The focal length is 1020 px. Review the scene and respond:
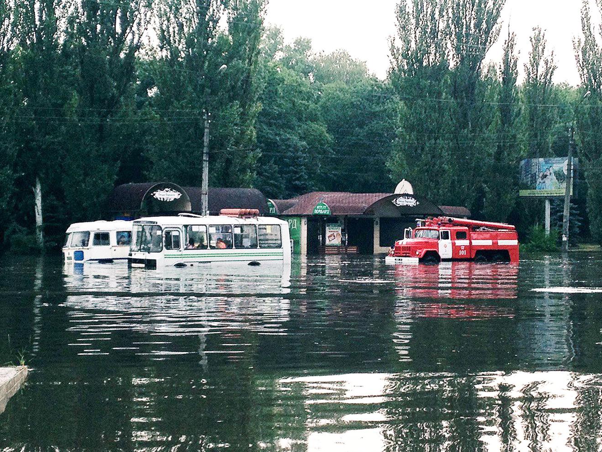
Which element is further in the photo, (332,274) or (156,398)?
(332,274)

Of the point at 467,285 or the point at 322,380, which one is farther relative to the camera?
the point at 467,285

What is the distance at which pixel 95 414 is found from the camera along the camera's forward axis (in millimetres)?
9006

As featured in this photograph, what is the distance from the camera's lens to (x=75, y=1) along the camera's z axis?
57.4m

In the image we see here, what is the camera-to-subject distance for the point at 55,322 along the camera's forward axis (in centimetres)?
1798

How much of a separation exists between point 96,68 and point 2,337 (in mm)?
43433

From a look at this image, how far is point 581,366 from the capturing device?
1225 centimetres

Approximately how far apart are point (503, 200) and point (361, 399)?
2493 inches

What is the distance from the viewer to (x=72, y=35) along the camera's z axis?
56.7 metres

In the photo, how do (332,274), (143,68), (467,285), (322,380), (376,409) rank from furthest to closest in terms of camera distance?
(143,68) > (332,274) > (467,285) > (322,380) > (376,409)

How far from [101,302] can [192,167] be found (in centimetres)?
3751

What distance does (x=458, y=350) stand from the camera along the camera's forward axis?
546 inches

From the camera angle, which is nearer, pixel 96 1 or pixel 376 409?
pixel 376 409

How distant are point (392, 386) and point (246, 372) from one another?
6.17 ft

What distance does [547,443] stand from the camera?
7.76 metres

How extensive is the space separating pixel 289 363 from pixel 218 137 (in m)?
47.8

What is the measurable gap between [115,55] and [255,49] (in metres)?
9.26

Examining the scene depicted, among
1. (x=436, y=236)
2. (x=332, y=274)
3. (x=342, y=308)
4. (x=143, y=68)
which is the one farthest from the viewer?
(x=143, y=68)

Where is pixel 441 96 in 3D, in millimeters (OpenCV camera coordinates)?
(9624, -8856, 69780)

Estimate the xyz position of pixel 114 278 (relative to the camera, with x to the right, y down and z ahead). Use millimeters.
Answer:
(-6059, 1705, 33177)

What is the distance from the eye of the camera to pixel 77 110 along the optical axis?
2246 inches

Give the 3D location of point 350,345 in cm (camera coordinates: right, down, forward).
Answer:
(70, 169, 1438)

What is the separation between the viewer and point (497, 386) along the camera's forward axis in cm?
1058
